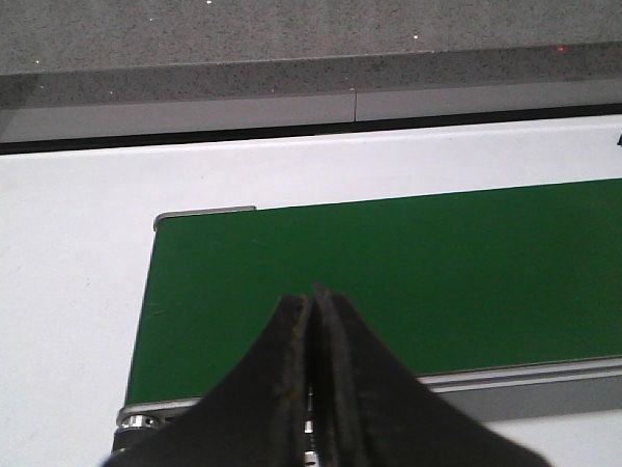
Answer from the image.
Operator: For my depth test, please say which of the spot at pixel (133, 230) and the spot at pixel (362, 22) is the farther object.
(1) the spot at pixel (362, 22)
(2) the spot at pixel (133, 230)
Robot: 1
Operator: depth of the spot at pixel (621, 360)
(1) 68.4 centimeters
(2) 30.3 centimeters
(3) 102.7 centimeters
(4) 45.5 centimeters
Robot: 2
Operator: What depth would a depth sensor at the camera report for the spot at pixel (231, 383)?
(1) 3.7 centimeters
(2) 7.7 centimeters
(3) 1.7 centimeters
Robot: 2
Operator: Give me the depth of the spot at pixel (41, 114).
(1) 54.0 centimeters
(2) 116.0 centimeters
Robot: 1
